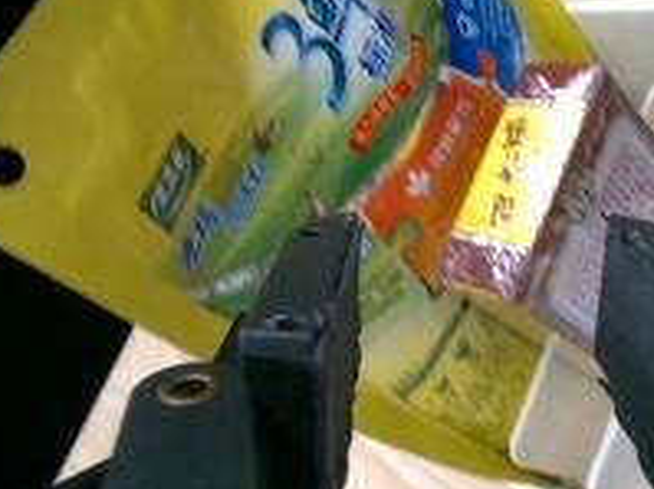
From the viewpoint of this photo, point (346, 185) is 16.6 centimeters away.
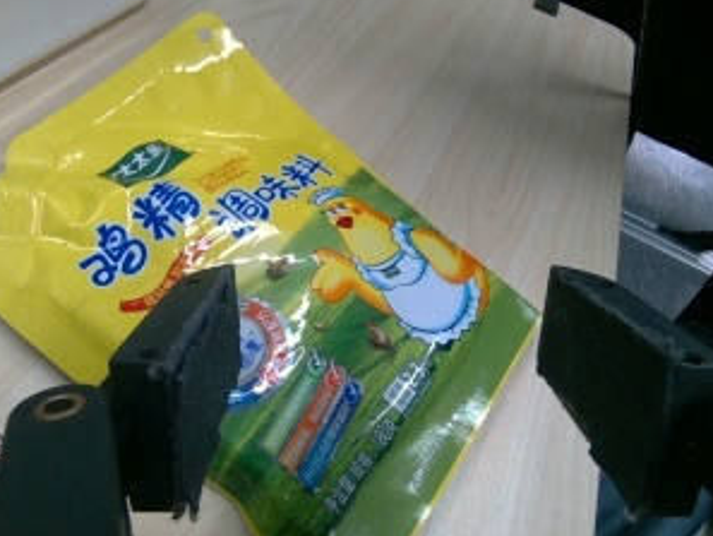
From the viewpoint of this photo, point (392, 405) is 16.1 centimeters away.
